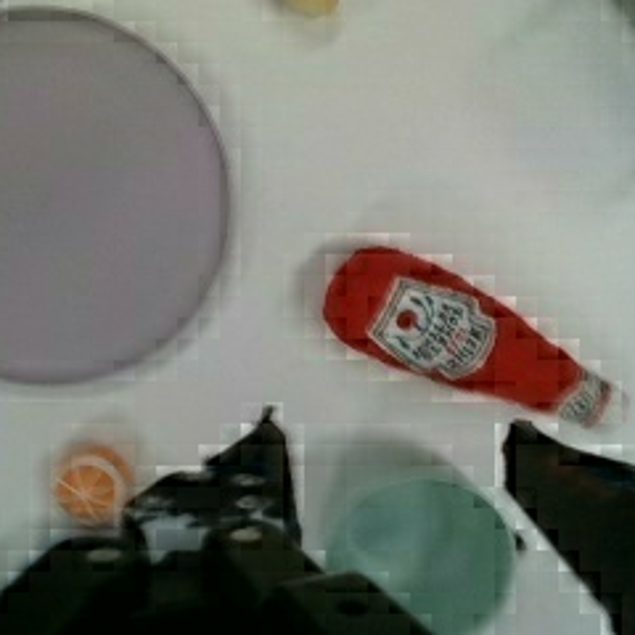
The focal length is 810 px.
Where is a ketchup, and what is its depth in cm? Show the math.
Location: (406, 313)
Opposite edges: (333, 281), (613, 401)
Span in pixels = √((613 − 333)² + (401 − 281)²) = 305 px
Physical span ≈ 20.8 cm
Depth = focal length × physical span ÷ span in pixels = 810 × 20.8 ÷ 305 = 55.2 cm
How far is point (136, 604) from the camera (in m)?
0.102
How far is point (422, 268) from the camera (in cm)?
55.4
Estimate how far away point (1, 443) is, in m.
0.574
